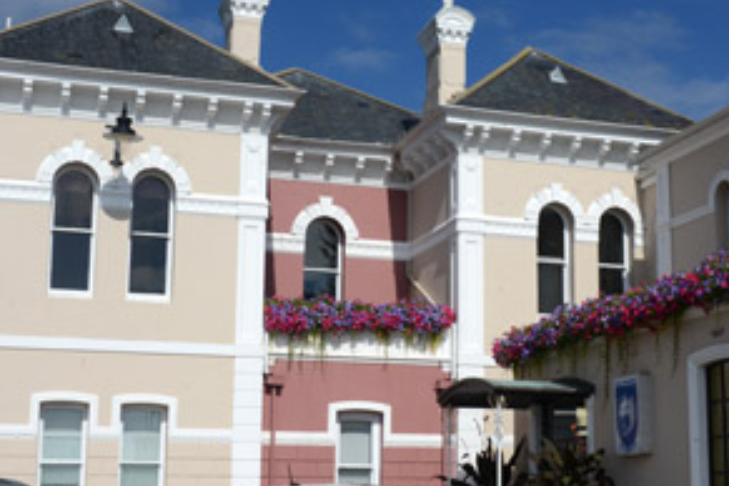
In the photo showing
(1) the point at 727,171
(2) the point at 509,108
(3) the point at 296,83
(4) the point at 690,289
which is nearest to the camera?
(4) the point at 690,289

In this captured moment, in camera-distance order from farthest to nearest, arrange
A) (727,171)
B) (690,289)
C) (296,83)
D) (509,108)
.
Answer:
1. (296,83)
2. (509,108)
3. (727,171)
4. (690,289)

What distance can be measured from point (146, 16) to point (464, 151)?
21.1 feet

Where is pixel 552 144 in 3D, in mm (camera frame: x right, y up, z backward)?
(3512, 1851, -22960)

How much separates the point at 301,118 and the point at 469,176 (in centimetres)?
467

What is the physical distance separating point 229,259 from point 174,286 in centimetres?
107

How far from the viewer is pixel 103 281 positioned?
2109 centimetres

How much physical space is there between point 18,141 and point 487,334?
344 inches

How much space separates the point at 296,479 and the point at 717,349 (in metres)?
8.95

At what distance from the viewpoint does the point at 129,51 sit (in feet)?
73.1

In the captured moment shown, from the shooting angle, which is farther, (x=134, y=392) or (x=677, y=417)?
(x=134, y=392)

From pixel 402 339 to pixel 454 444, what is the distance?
6.94 ft

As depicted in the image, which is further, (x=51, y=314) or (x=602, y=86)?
(x=602, y=86)

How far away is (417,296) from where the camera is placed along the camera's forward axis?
80.3 ft

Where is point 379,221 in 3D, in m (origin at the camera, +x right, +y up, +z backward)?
(0.31, 0.43, -25.16)

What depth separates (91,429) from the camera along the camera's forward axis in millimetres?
20512

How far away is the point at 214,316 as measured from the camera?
21.4 m

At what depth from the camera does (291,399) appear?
21.7m

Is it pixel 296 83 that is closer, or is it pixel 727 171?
pixel 727 171

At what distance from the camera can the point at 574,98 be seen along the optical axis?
24144 mm

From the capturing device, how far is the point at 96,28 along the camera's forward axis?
22.6 m

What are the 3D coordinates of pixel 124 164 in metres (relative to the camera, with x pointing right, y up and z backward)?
(-4.06, 1.33, -21.44)

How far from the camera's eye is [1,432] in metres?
20.2
